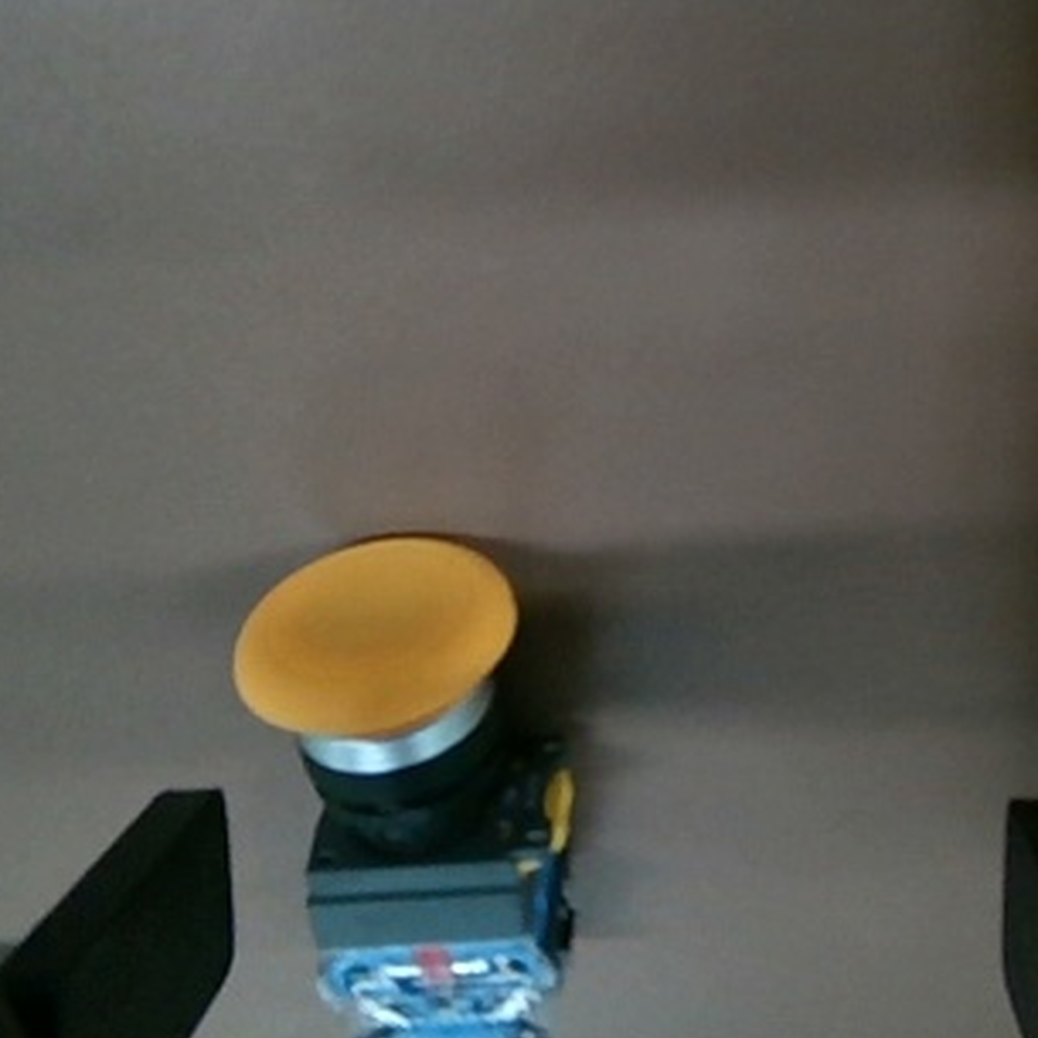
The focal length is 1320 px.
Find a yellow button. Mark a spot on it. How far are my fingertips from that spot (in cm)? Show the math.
Where the fingertips would meet: at (633, 831), depth ≈ 16.4 cm
Yellow button: at (382, 634), depth ≈ 17.5 cm
Forward = object depth - fingertip depth = 17.5 - 16.4 = 1.1 cm
Right of the fingertips ≈ -3.4 cm
Down from the fingertips ≈ -2.2 cm
Total distance = √(forward² + right² + down²) = √(1.1² + (-3.4)² + (-2.2)²) = 4.2 cm
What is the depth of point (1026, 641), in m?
0.201
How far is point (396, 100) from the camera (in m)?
0.168
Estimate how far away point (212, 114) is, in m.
0.169
